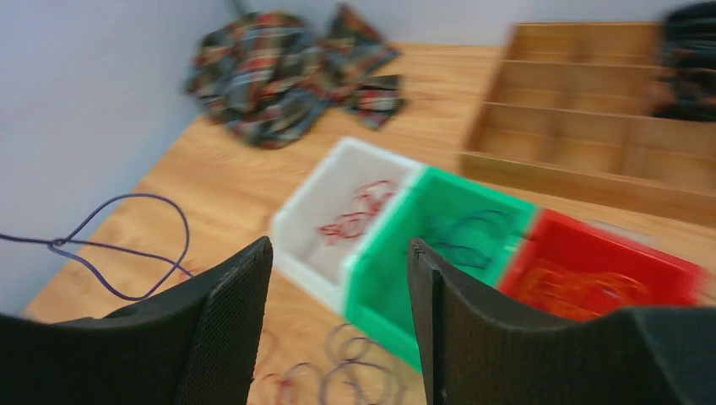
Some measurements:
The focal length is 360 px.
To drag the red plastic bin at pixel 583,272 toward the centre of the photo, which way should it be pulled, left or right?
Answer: left
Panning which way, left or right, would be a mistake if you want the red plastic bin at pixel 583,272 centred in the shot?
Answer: left
